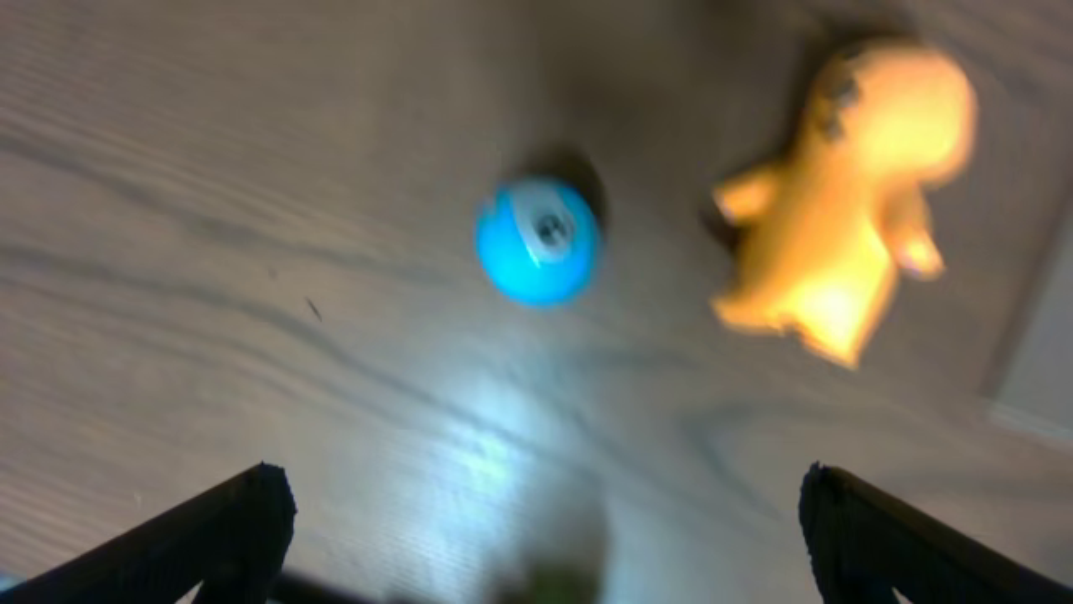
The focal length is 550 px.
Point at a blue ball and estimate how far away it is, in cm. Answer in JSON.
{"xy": [539, 232], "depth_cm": 23.7}
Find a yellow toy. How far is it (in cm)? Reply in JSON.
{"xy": [829, 207], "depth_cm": 23.1}
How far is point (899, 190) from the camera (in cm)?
22.0
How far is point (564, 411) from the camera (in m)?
0.305
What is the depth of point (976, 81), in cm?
27.2
